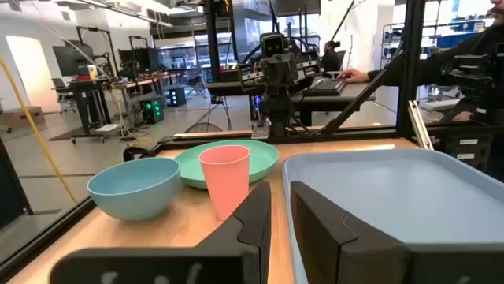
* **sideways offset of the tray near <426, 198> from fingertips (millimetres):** right by 283
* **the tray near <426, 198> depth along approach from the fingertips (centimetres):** 27.8
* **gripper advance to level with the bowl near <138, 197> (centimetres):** 24.0
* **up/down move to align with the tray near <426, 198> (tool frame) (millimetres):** down by 178
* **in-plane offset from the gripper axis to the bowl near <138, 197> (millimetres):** left by 187, down by 153
